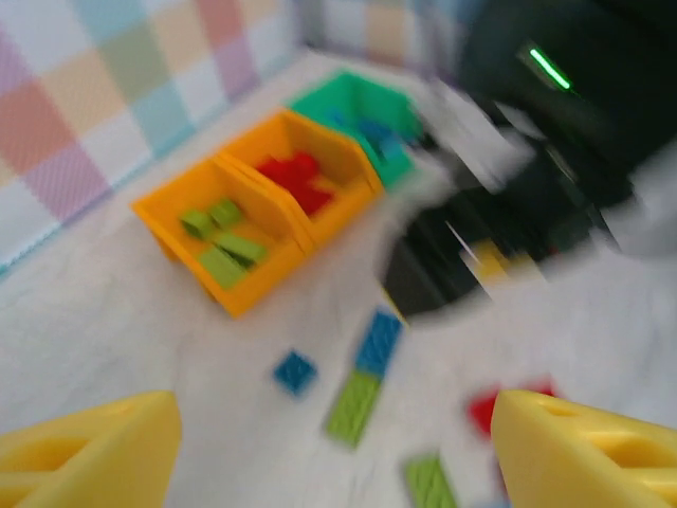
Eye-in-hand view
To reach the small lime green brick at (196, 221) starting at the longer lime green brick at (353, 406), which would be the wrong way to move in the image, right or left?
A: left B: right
B: right
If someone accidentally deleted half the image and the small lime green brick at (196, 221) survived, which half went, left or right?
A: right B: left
A: right
